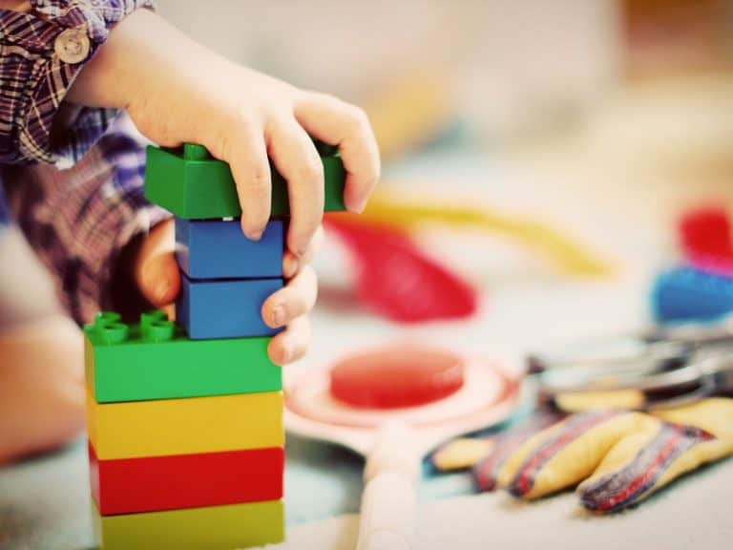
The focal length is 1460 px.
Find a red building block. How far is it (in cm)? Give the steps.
Pixel: (186, 480)
Edges: (93, 486), (282, 475)
Apparent span = √((282 − 93)² + (486 − 475)²) = 189 px
Actual span ≈ 6.4 cm
Depth = focal length × actual span / apparent span = 1460 × 6.4 / 189 = 49.4 cm
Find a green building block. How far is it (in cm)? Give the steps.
Pixel: (216, 182)
Edges: (145, 182), (342, 184)
Apparent span = √((342 − 145)² + (184 − 182)²) = 197 px
Actual span ≈ 6.5 cm
Depth = focal length × actual span / apparent span = 1460 × 6.5 / 197 = 48.2 cm
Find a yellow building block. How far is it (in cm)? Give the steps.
Pixel: (184, 424)
Edges: (87, 430), (282, 420)
Apparent span = √((282 − 87)² + (430 − 420)²) = 195 px
Actual span ≈ 6.6 cm
Depth = focal length × actual span / apparent span = 1460 × 6.6 / 195 = 49.4 cm
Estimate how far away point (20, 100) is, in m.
0.513
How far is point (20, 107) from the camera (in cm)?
51.5
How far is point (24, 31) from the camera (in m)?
0.501
